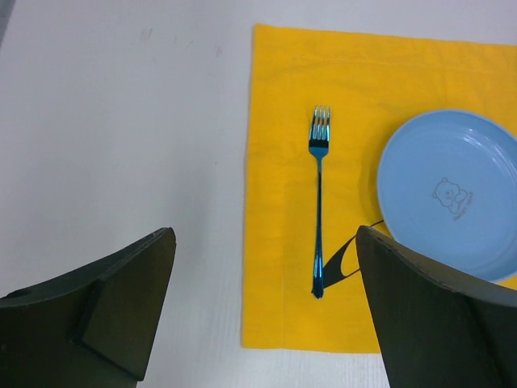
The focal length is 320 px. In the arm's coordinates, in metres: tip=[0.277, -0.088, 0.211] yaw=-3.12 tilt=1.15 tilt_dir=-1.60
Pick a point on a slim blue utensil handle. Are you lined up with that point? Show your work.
Slim blue utensil handle: pixel (318, 252)
Where the gripper would land if it went straight down: (246, 261)
Offset right in the image ≈ 0.078 m
Offset up in the image ≈ 0.009 m
Image right, in the arm's axes = (cos(yaw), sin(yaw)) = (cos(-3.12), sin(-3.12)) = (-1.000, -0.022)
Image up, in the arm's axes = (-sin(yaw), cos(yaw)) = (0.022, -1.000)
Move = offset right × image right + offset up × image up = 0.078 × (-1.000, -0.022) + 0.009 × (0.022, -1.000) = (-0.078, -0.011) m
Target = tip + move = (0.277, -0.088) + (-0.078, -0.011) = (0.199, -0.099) m
Distance to move = √((-0.078)² + (-0.011)²) = 0.079 m
Lined up (within 0.02 m)? 0.079 ≥ 0.02, so no
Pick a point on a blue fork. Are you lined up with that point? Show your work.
Blue fork: pixel (320, 127)
Where the gripper would land if it went straight down: (246, 261)
Offset right in the image ≈ 0.085 m
Offset up in the image ≈ 0.156 m
Image right, in the arm's axes = (cos(yaw), sin(yaw)) = (cos(-3.12), sin(-3.12)) = (-1.000, -0.022)
Image up, in the arm's axes = (-sin(yaw), cos(yaw)) = (0.022, -1.000)
Move = offset right × image right + offset up × image up = 0.085 × (-1.000, -0.022) + 0.156 × (0.022, -1.000) = (-0.082, -0.158) m
Target = tip + move = (0.277, -0.088) + (-0.082, -0.158) = (0.195, -0.246) m
Distance to move = √((-0.082)² + (-0.158)²) = 0.178 m
Lined up (within 0.02 m)? 0.178 ≥ 0.02, so no
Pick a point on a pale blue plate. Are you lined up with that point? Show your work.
Pale blue plate: pixel (447, 175)
Where the gripper would land if it went straight down: (246, 261)
Offset right in the image ≈ 0.239 m
Offset up in the image ≈ 0.100 m
Image right, in the arm's axes = (cos(yaw), sin(yaw)) = (cos(-3.12), sin(-3.12)) = (-1.000, -0.022)
Image up, in the arm's axes = (-sin(yaw), cos(yaw)) = (0.022, -1.000)
Move = offset right × image right + offset up × image up = 0.239 × (-1.000, -0.022) + 0.100 × (0.022, -1.000) = (-0.237, -0.105) m
Target = tip + move = (0.277, -0.088) + (-0.237, -0.105) = (0.040, -0.193) m
Distance to move = √((-0.237)² + (-0.105)²) = 0.259 m
Lined up (within 0.02 m)? 0.259 ≥ 0.02, so no
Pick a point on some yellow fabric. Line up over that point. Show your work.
Yellow fabric: pixel (377, 81)
Where the gripper would land if it went straight down: (246, 261)
Offset right in the image ≈ 0.164 m
Offset up in the image ≈ 0.225 m
Image right, in the arm's axes = (cos(yaw), sin(yaw)) = (cos(-3.12), sin(-3.12)) = (-1.000, -0.022)
Image up, in the arm's axes = (-sin(yaw), cos(yaw)) = (0.022, -1.000)
Move = offset right × image right + offset up × image up = 0.164 × (-1.000, -0.022) + 0.225 × (0.022, -1.000) = (-0.159, -0.229) m
Target = tip + move = (0.277, -0.088) + (-0.159, -0.229) = (0.118, -0.317) m
Distance to move = √((-0.159)² + (-0.229)²) = 0.279 m
Lined up to begin with (within 0.02 m)? 0.279 ≥ 0.02, so no
